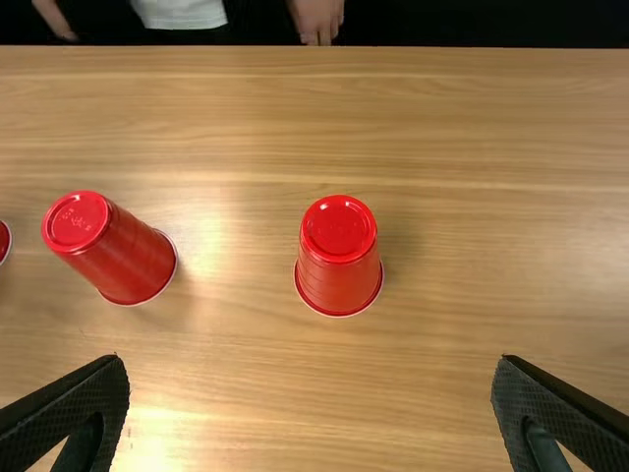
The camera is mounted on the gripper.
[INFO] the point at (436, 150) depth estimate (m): 0.472
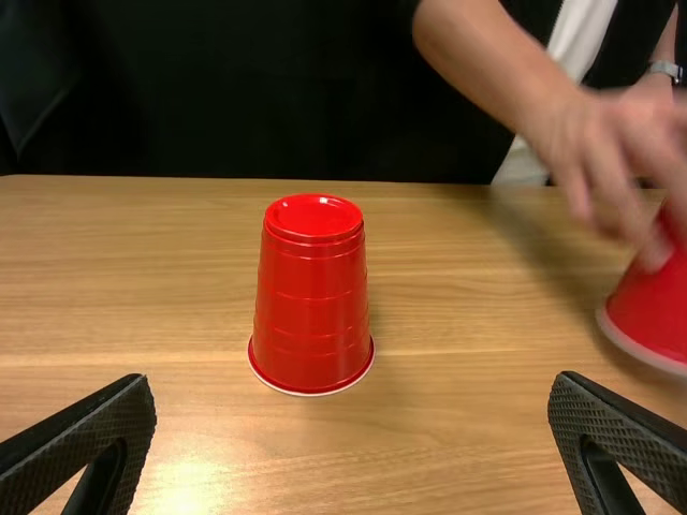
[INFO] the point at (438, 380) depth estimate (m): 0.299
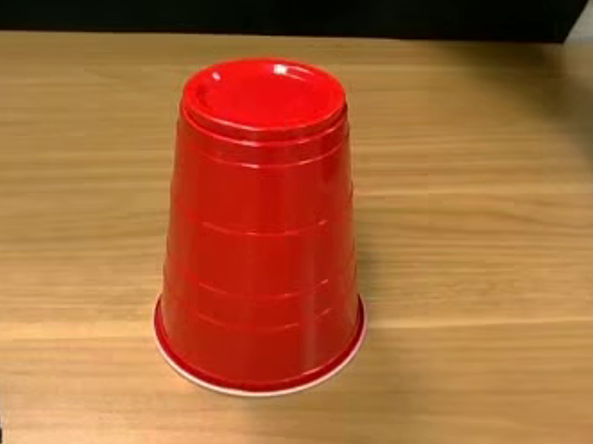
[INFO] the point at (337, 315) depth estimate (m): 0.287
